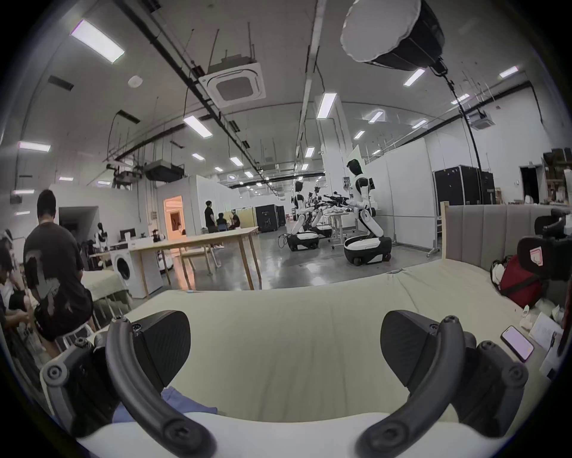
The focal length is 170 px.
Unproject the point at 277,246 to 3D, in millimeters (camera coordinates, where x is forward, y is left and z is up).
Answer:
(4714, 235, -463)

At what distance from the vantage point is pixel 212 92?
220.8 cm

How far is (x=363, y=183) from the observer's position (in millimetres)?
2106

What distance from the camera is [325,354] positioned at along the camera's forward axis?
39.3 cm

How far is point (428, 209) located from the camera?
198.8cm

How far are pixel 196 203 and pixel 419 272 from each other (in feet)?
23.919

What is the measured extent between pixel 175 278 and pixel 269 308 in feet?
9.362

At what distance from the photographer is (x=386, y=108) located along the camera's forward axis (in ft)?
18.098

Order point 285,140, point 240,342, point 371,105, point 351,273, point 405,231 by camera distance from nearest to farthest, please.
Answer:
point 240,342 < point 351,273 < point 405,231 < point 371,105 < point 285,140

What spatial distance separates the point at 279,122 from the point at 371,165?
17.513 ft

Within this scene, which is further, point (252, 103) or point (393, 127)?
point (393, 127)

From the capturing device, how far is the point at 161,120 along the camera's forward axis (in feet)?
14.444

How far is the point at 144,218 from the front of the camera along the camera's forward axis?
5.673 meters

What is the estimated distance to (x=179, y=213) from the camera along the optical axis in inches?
260.16

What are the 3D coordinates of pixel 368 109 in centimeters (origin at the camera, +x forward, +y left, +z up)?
(565.5, -360.4, 525.2)

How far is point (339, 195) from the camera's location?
2.149 m

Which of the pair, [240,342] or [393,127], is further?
[393,127]

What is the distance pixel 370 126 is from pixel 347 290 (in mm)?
8715

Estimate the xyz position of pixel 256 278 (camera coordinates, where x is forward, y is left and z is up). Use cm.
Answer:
(248.6, 44.5, -73.8)

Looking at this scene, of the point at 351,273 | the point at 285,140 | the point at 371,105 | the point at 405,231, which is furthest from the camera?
the point at 285,140

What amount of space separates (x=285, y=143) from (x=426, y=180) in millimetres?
7824

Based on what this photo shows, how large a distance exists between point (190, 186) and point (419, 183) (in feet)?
24.746

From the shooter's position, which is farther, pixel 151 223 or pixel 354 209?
pixel 151 223
